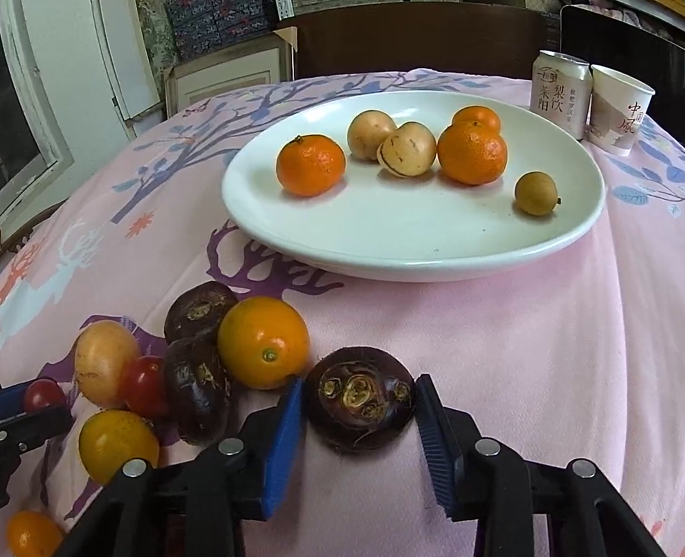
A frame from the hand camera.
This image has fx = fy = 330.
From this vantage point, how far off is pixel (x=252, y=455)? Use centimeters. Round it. Roughly 8 cm from the viewpoint.
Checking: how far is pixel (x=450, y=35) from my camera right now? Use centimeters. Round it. Pixel (x=450, y=35) sits about 79 cm away.
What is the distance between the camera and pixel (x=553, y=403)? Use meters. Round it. It's about 0.11 m away.
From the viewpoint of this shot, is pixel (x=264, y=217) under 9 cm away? no
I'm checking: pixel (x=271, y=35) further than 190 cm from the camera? no
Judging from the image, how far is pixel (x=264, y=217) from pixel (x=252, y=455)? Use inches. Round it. Close to 6 in.
